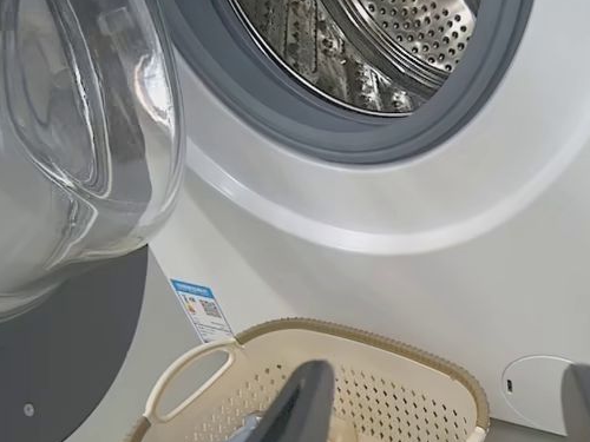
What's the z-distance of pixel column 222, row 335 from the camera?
74.8 centimeters.
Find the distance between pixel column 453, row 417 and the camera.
49.0 centimeters.
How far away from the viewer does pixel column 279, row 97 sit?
53.2 centimeters.
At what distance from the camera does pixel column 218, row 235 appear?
63.0 centimeters.
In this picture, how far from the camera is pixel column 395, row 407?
55.4 centimeters.
